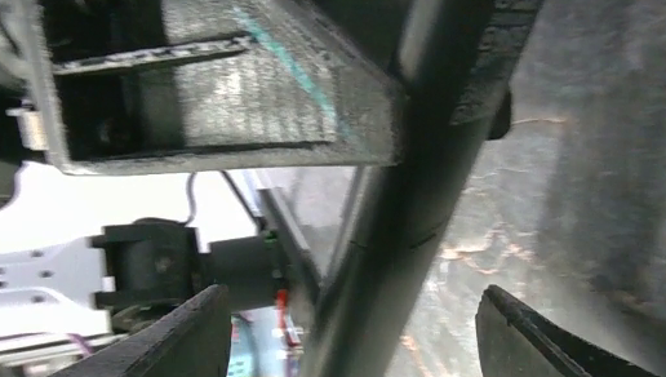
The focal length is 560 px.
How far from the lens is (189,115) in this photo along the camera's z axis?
127mm

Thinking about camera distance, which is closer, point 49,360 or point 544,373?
point 544,373

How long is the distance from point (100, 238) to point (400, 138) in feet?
1.25

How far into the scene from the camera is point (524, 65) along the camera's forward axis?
14.9 cm

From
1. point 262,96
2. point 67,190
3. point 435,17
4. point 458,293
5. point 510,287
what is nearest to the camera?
point 435,17

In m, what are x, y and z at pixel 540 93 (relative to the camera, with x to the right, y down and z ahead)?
(0.054, -0.024, 0.144)

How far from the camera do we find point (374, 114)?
96 millimetres

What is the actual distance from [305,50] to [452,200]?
41 millimetres

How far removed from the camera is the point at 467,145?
10.5 centimetres

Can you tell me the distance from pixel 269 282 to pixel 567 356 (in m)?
0.38

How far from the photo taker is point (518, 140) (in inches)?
6.07

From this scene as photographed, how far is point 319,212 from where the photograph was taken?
376 mm

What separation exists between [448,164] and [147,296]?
1.157ft

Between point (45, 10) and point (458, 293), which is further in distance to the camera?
point (458, 293)

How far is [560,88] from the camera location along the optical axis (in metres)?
0.14

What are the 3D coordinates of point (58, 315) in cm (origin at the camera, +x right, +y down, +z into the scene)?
(-19.8, 9.2, 40.5)

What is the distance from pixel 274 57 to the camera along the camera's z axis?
0.351 ft

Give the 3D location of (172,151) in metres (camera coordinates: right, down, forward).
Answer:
(-0.037, -0.008, 0.132)

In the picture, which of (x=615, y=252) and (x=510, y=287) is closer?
(x=615, y=252)

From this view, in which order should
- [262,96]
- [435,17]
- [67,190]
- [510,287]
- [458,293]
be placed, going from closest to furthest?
[435,17], [262,96], [510,287], [458,293], [67,190]

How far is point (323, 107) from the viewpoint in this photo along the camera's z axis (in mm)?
102

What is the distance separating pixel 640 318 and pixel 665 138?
39 mm

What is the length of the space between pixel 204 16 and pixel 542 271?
0.348ft
